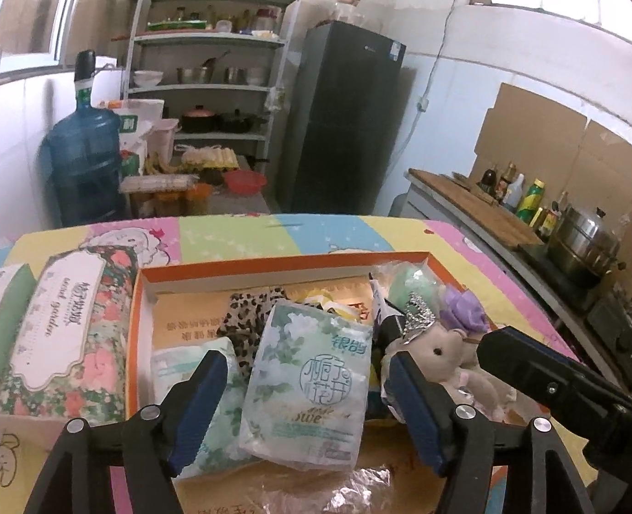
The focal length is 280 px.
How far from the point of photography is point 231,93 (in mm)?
1757

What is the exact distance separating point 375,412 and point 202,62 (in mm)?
2208

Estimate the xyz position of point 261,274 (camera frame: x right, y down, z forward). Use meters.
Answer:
(-0.047, 0.015, 0.242)

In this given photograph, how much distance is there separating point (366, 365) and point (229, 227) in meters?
0.254

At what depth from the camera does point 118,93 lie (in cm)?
117.7

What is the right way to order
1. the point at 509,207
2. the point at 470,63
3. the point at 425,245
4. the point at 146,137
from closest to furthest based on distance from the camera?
the point at 425,245 < the point at 146,137 < the point at 509,207 < the point at 470,63

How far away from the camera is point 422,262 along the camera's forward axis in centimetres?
31.6

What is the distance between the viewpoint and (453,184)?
1.142 meters

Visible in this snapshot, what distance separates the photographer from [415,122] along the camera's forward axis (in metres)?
1.773

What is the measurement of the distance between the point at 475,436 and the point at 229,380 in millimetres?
123

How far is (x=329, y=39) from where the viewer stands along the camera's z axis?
1.344 meters

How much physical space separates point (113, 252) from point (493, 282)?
0.459m

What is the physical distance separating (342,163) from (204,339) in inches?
74.57

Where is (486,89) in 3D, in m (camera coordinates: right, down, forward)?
(0.975, -0.987, 1.200)

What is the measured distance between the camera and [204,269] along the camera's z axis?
8.53 inches

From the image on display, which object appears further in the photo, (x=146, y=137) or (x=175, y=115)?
(x=175, y=115)

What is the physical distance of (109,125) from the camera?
619 millimetres

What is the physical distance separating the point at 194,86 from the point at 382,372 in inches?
75.62

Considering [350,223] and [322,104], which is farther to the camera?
[322,104]

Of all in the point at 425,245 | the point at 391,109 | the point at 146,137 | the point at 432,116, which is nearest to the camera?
the point at 425,245

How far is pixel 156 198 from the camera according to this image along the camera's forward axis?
80.7cm

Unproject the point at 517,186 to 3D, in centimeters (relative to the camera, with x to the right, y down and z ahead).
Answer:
(97.2, -36.4, 109.0)

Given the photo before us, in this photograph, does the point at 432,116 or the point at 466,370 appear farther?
the point at 432,116
